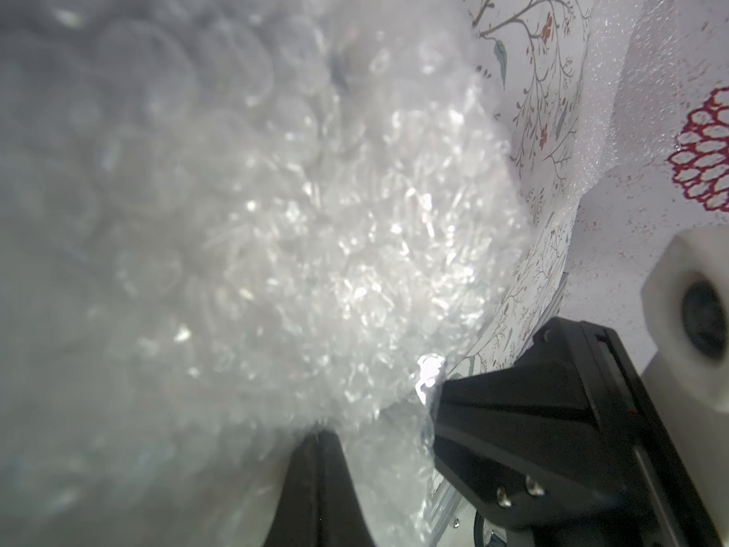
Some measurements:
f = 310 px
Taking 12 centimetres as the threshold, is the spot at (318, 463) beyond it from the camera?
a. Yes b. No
b
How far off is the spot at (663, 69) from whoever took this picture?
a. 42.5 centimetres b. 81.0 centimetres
a
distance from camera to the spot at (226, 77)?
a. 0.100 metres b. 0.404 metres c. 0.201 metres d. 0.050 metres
d
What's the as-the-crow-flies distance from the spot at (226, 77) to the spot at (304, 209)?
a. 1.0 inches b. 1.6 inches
a
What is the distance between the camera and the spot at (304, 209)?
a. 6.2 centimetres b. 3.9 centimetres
a
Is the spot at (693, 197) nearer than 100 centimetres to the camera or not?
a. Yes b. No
a
